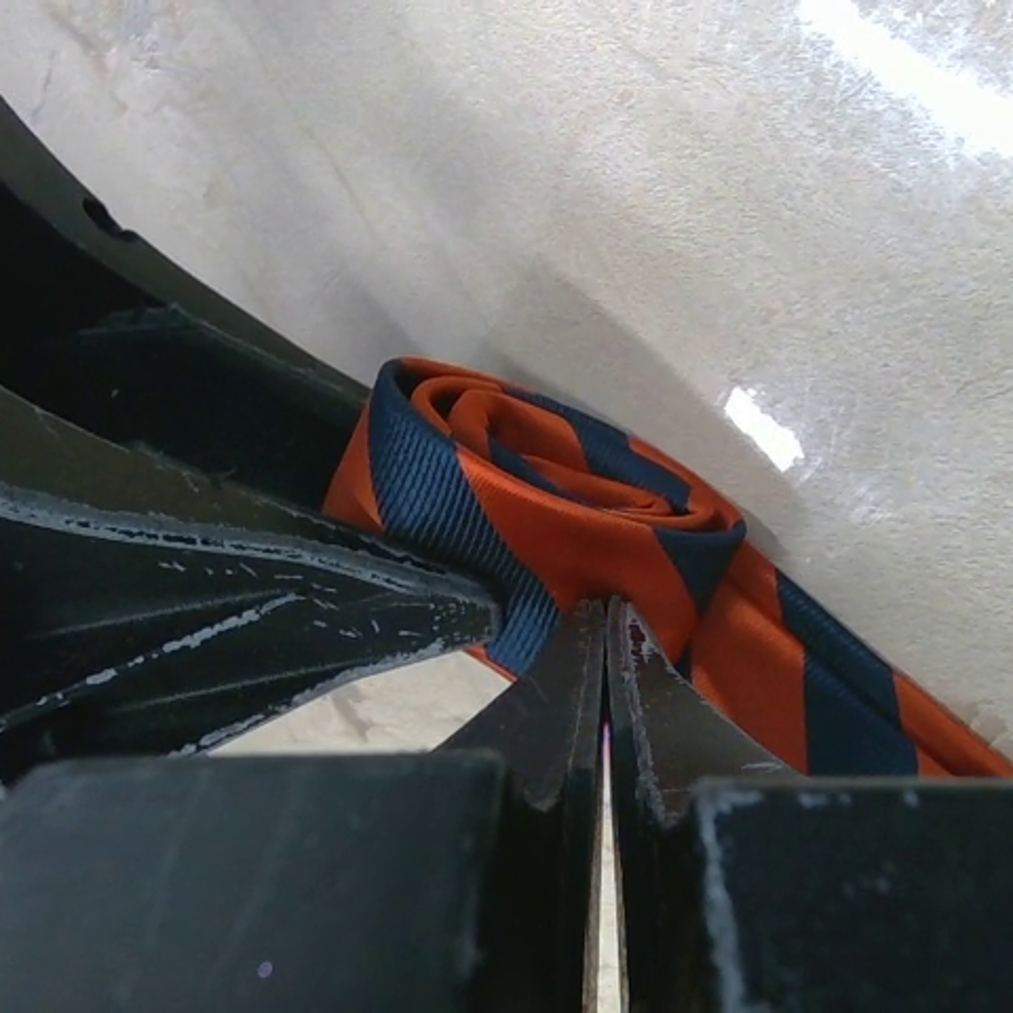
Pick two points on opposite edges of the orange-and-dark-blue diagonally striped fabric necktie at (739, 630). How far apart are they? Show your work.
Physical size: about 12.2 cm
Edges: (346, 451), (984, 741)
Size in pixels = sqrt((984 - 346)^2 + (741 - 451)^2) = 701 px
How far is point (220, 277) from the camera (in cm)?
22.9
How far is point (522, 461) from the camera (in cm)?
14.3
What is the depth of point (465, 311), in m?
0.188
